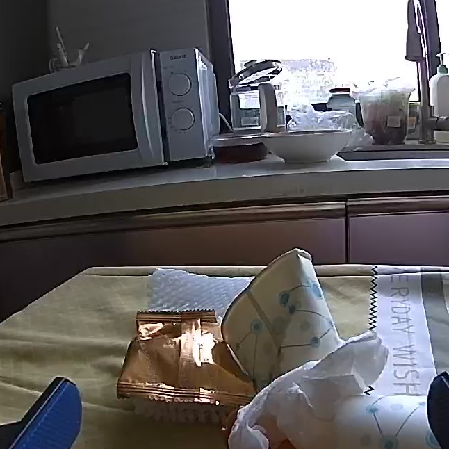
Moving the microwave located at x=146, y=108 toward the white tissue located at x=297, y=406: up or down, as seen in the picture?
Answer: down
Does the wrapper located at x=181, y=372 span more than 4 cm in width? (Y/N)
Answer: Y
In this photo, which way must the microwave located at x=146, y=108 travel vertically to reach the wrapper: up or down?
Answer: down
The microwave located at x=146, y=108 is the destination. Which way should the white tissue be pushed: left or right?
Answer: left
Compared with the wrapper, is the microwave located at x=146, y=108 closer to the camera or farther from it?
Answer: farther
